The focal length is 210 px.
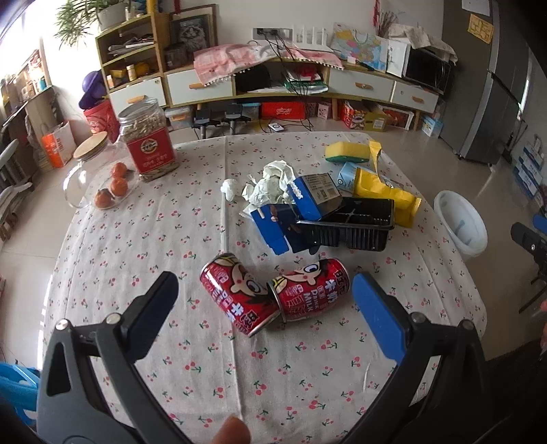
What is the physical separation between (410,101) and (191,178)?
60.01 inches

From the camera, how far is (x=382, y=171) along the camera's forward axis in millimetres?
395

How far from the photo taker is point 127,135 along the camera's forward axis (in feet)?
0.97

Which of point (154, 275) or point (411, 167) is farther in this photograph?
point (411, 167)

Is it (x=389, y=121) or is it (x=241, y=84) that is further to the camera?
(x=389, y=121)

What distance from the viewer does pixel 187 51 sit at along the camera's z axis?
0.94 metres

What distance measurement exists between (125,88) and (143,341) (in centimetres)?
132.4

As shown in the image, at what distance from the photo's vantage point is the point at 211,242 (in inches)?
11.30

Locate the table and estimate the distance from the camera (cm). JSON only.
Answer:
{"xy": [144, 246], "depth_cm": 28.2}

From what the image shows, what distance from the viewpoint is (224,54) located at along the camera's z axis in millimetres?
868

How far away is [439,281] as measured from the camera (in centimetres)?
22.9

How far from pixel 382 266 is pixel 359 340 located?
0.11m

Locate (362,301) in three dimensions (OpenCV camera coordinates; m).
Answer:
(0.051, 0.045, 0.095)

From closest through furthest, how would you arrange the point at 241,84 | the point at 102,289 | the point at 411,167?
1. the point at 102,289
2. the point at 411,167
3. the point at 241,84

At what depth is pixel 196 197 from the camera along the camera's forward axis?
34.5cm

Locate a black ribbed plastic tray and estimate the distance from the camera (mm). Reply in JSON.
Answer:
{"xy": [345, 225], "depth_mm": 206}

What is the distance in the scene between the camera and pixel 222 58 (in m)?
0.87

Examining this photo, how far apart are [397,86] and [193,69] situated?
4.094 ft

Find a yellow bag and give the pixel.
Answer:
(386,195)

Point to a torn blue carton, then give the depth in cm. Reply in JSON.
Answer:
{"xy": [291, 212], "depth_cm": 27.0}

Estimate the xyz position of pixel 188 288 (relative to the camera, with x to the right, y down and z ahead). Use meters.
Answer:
(-0.096, 0.093, 0.243)
